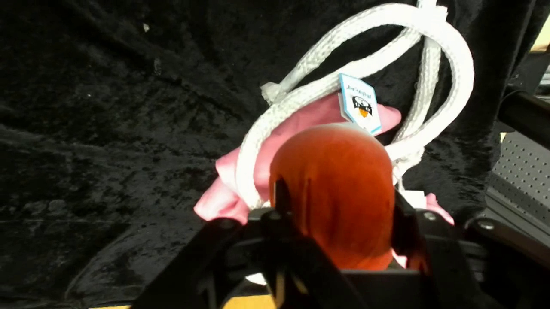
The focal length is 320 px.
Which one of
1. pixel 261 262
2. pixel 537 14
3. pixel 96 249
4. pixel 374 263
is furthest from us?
pixel 96 249

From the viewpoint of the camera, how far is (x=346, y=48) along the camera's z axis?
249 mm

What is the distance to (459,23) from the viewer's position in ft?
0.814

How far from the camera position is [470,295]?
2.97 inches

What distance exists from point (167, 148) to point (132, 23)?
0.338 feet

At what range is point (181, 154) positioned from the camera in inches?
11.13

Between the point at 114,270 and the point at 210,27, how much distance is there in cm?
28.1

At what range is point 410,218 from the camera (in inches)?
5.12

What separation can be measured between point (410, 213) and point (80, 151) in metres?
0.264

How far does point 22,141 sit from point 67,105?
0.173 ft

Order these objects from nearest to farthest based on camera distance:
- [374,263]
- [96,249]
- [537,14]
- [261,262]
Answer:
1. [261,262]
2. [374,263]
3. [537,14]
4. [96,249]

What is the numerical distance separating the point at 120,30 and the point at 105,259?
0.240m

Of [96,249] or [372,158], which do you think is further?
[96,249]

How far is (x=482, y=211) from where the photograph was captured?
351mm

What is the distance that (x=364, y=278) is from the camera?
3.66 inches

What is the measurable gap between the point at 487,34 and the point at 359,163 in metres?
0.192

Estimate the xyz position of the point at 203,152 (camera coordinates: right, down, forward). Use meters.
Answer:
(-0.066, -0.004, 0.284)

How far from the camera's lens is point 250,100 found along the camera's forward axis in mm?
263

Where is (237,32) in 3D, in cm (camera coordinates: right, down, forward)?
(-2.9, -9.2, 23.4)

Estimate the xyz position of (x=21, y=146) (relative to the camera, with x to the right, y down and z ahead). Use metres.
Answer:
(-0.210, -0.008, 0.260)

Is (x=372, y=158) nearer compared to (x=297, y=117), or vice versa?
(x=372, y=158)

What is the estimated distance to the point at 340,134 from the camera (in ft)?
0.513

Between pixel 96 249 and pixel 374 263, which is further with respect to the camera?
pixel 96 249
